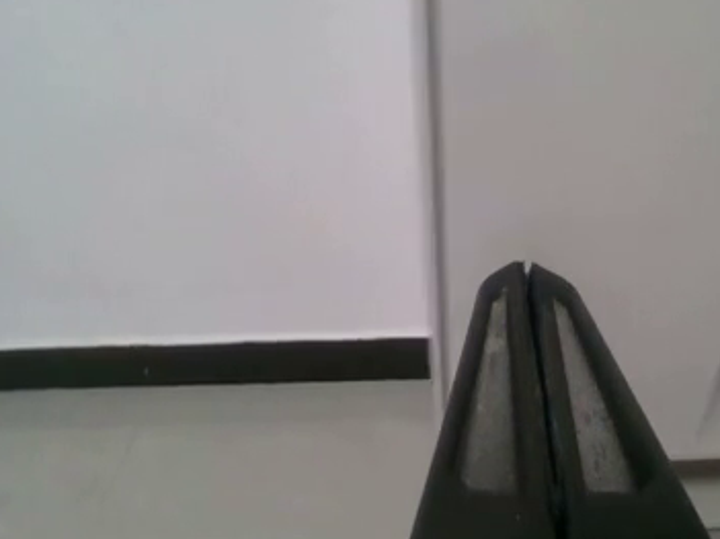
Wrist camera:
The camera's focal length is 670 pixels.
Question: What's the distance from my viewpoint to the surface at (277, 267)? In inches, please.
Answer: 29.3 inches

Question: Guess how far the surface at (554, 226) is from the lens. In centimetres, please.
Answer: 42.0 centimetres

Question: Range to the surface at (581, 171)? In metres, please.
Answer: 0.397 metres

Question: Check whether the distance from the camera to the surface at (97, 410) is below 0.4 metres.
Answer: Nope

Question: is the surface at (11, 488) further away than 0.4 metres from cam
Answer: Yep

